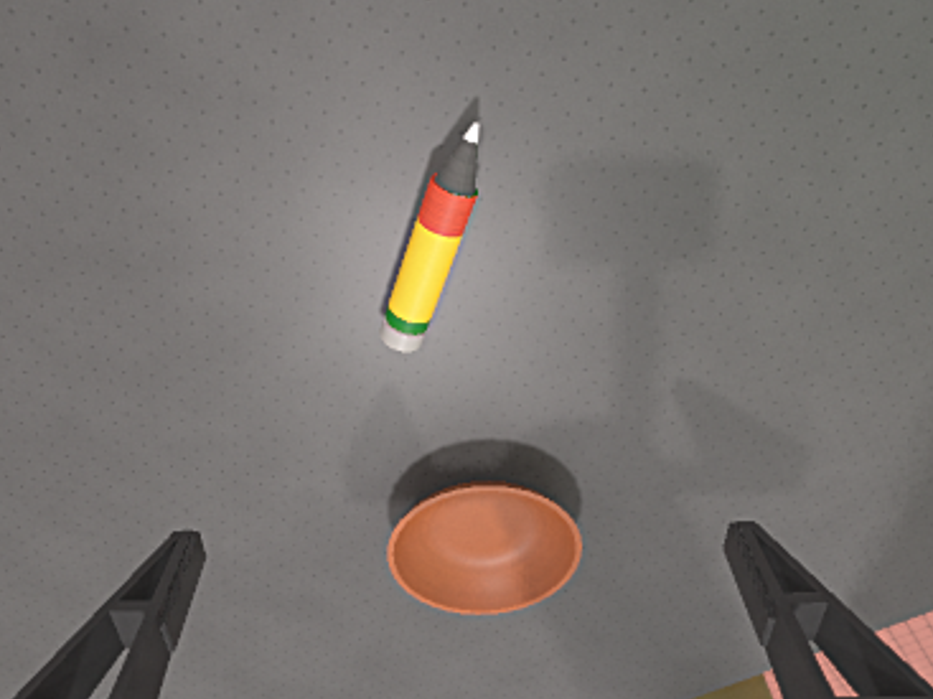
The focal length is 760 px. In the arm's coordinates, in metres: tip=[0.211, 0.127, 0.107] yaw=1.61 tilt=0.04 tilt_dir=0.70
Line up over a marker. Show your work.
Marker: pixel (433, 247)
Going straight down, the gripper lands at: (443, 217)
Gap right in the image ≈ -0.004 m
Gap up in the image ≈ -0.012 m
Image right, in the arm's axes = (cos(yaw), sin(yaw)) = (cos(1.61), sin(1.61)) = (-0.039, 0.999)
Image up, in the arm's axes = (-sin(yaw), cos(yaw)) = (-0.999, -0.039)
Move = gap right * image right + gap up * image up = -0.004 * (-0.039, 0.999) + (-0.012) * (-0.999, -0.039) = (0.012, -0.004) m
Target = tip + move = (0.211, 0.127) + (0.012, -0.004) = (0.223, 0.123) m
Distance to move = sqrt(0.012^2 + (-0.004)^2) = 0.013 m
Lined up before the move (within 0.02 m)? 0.013 < 0.02, so yes
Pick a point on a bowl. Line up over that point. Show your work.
Bowl: pixel (484, 547)
Going straight down, the gripper lands at: (443, 217)
Gap right in the image ≈ 0.016 m
Gap up in the image ≈ -0.205 m
Image right, in the arm's axes = (cos(yaw), sin(yaw)) = (cos(1.61), sin(1.61)) = (-0.039, 0.999)
Image up, in the arm's axes = (-sin(yaw), cos(yaw)) = (-0.999, -0.039)
Move = gap right * image right + gap up * image up = 0.016 * (-0.039, 0.999) + (-0.205) * (-0.999, -0.039) = (0.204, 0.024) m
Target = tip + move = (0.211, 0.127) + (0.204, 0.024) = (0.415, 0.151) m
Distance to move = sqrt(0.204^2 + 0.024^2) = 0.205 m
Lined up before the move (within 0.02 m)? 0.205 >= 0.02, so no
